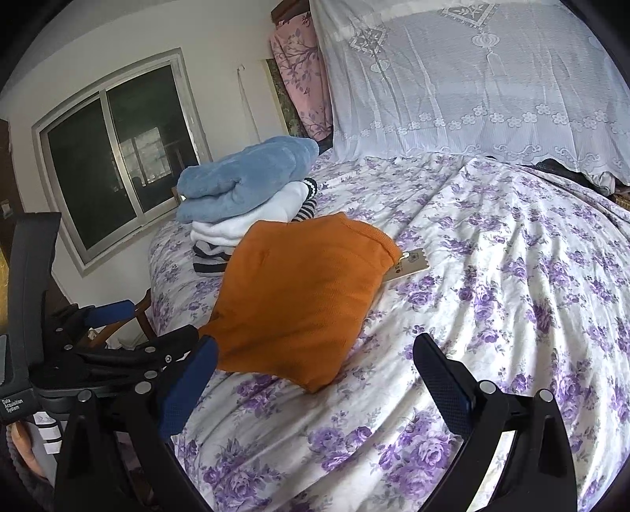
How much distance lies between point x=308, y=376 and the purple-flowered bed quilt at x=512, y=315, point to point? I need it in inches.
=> 8.2
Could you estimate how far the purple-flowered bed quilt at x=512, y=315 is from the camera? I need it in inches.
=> 7.3
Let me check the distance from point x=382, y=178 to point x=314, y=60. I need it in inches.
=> 43.2
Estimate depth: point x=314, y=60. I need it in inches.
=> 42.5
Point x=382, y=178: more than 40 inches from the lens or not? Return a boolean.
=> False
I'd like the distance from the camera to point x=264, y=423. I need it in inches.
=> 6.3
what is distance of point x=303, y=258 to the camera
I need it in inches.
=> 10.1
